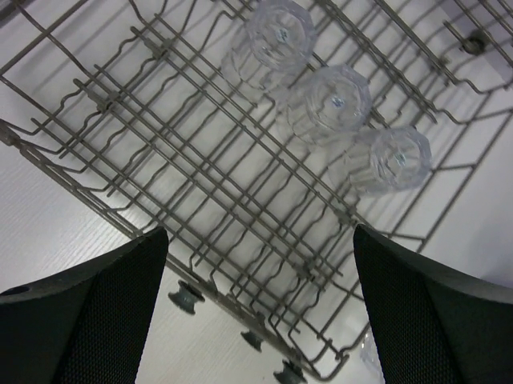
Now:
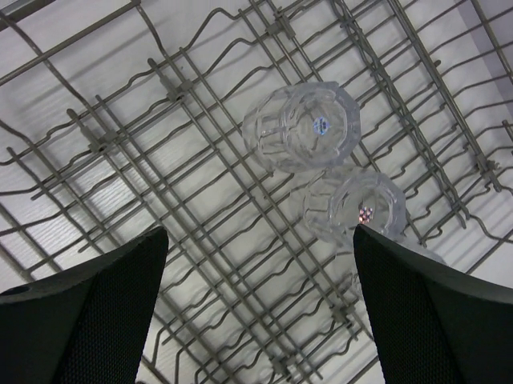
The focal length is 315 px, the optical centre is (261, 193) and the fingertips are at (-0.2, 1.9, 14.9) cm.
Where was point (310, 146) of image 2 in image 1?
[279, 54]
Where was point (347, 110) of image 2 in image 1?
[301, 20]
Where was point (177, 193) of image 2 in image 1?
[180, 134]
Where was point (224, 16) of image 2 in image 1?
out of view
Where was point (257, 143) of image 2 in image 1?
[238, 77]
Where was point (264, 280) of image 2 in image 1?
[272, 197]
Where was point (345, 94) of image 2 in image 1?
[296, 6]
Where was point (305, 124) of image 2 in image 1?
[270, 37]
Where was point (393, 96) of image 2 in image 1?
[343, 20]
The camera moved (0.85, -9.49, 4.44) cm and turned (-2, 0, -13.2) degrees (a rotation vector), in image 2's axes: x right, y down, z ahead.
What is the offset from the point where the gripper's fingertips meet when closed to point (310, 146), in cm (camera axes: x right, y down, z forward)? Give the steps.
In image 1: (279, 54)
Lens distortion: small
Corrected for the turn = (279, 54) rotated by (2, 0, 13.2) degrees = (312, 49)
Parallax in y = 49 - 146 = -97 px
Pixels from centre = 49 - 193 = -144 px
Depth = (focal length × move down - pixels from centre × move ahead) / parallax = (315 × (-9.49) - (-144) × 4.44) / (-97) = (-2989.35 - (-639.36)) / (-97) = -2349.99 / (-97) = 24.2 cm
Right of the camera = (x - centre x) × depth / focal length = (310 - 261) × 24.2 / 315 = 3.8 cm
Down from the camera = (y - centre y) × depth / focal length = (146 - 193) × 24.2 / 315 = -3.6 cm
From the fingertips = (right, down, depth) - fingertips = (3.8, -3.6, 24.2) - (-0.2, 1.9, 14.9) = (4.0, -5.5, 9.3) cm
Is that point where the fingertips would close? no
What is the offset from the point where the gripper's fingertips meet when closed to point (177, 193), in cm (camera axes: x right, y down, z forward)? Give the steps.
In image 1: (180, 134)
Lens distortion: small
Corrected for the turn = (180, 134) rotated by (2, 0, 13.2) degrees = (196, 105)
Parallax in y = 105 - 193 = -88 px
Pixels from centre = 105 - 193 = -88 px
Depth = (focal length × move down - pixels from centre × move ahead) / parallax = (315 × (-9.49) - (-88) × 4.44) / (-88) = (-2989.35 - (-390.72)) / (-88) = -2598.63 / (-88) = 29.5 cm
Right of the camera = (x - centre x) × depth / focal length = (177 - 261) × 29.5 / 315 = -7.9 cm
Down from the camera = (y - centre y) × depth / focal length = (193 - 193) × 29.5 / 315 = 0.0 cm
From the fingertips = (right, down, depth) - fingertips = (-7.9, 0.0, 29.5) - (-0.2, 1.9, 14.9) = (-7.7, -1.9, 14.6) cm
Is that point where the fingertips would close? no
